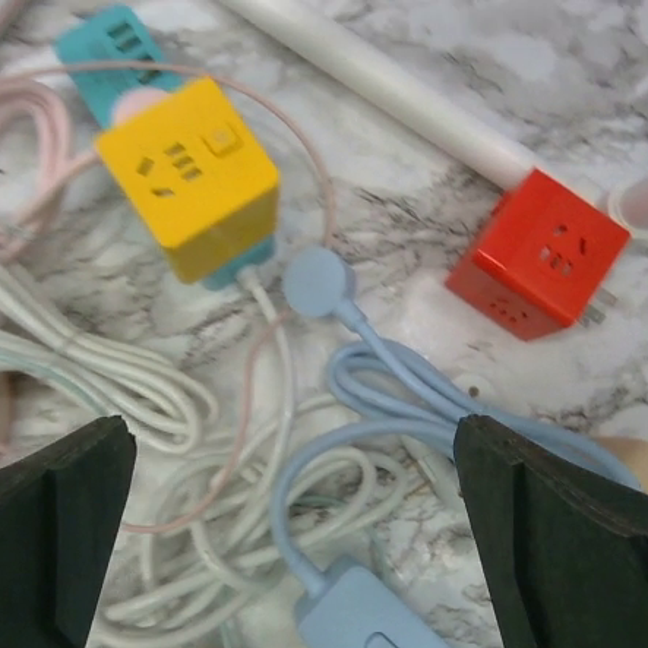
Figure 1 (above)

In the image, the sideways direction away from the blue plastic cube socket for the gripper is right.
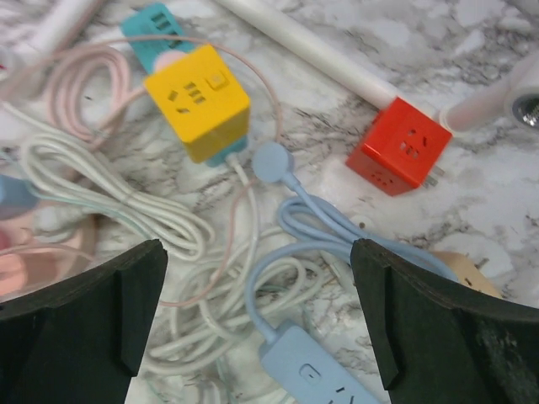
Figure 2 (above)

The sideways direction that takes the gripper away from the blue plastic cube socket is right.
